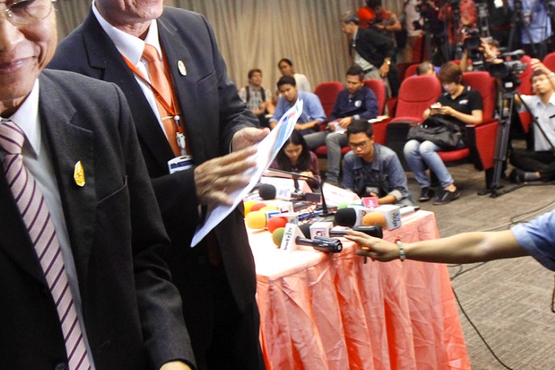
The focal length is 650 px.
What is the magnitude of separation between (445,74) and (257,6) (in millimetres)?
4779

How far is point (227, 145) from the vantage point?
149cm

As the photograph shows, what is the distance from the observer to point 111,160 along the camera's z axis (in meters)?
0.97

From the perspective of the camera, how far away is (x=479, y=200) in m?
5.90

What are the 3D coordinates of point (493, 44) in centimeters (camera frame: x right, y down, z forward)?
(208, -136, 619)

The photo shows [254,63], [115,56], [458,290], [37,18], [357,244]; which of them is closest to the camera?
[37,18]

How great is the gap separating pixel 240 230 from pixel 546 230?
1058 mm

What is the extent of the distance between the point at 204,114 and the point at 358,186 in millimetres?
3549

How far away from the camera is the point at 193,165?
1408mm

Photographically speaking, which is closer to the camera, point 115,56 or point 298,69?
point 115,56

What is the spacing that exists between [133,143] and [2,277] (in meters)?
0.31

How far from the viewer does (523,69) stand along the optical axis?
5744 millimetres

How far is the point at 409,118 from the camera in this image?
6959mm

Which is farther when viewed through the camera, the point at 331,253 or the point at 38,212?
the point at 331,253

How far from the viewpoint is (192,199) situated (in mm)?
1247

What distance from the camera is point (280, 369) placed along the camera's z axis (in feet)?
7.43

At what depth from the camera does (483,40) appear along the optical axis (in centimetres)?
601

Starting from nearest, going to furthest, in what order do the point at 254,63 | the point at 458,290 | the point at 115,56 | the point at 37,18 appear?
1. the point at 37,18
2. the point at 115,56
3. the point at 458,290
4. the point at 254,63

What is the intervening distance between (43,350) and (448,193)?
5535 mm

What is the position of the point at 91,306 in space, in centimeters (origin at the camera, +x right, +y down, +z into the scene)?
(-26, 17, 91)

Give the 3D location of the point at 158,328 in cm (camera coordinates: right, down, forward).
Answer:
(-18, 22, 100)

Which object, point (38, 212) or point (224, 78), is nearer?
point (38, 212)

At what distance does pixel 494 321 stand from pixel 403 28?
812 centimetres
